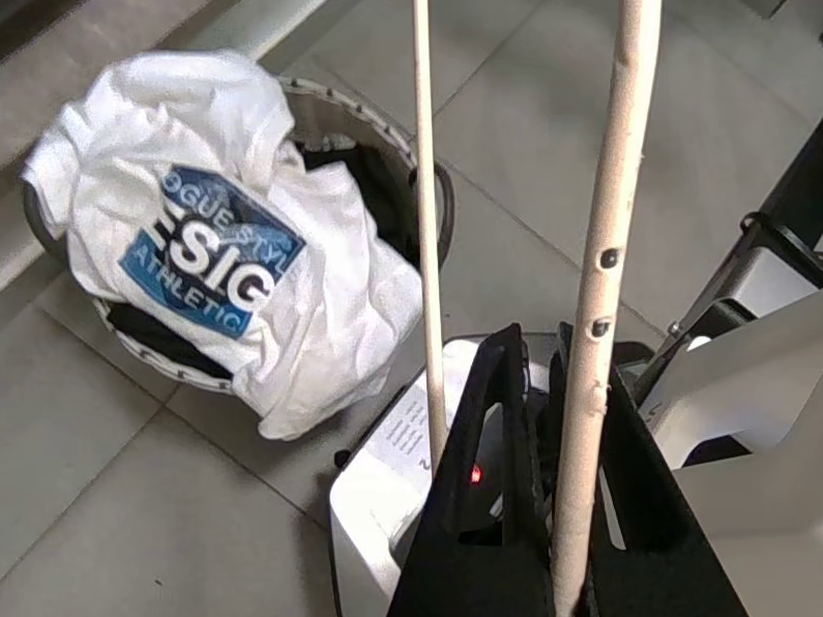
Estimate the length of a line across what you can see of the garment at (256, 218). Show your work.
Actual size ≈ 23.3 cm
Edge pixels: (141, 310), (322, 167)
Apparent size = √((322 − 141)² + (310 − 167)²) = 231 px
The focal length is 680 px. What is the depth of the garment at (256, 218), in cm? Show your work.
Distance = focal length × actual size / apparent size = 680 × 23.3 / 231 = 68.6 cm
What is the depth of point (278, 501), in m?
0.992
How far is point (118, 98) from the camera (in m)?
0.644
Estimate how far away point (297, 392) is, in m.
0.674
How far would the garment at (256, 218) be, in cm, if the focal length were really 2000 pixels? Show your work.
Distance = focal length × actual size / apparent size = 2000 × 23.3 / 231 = 201.7 cm
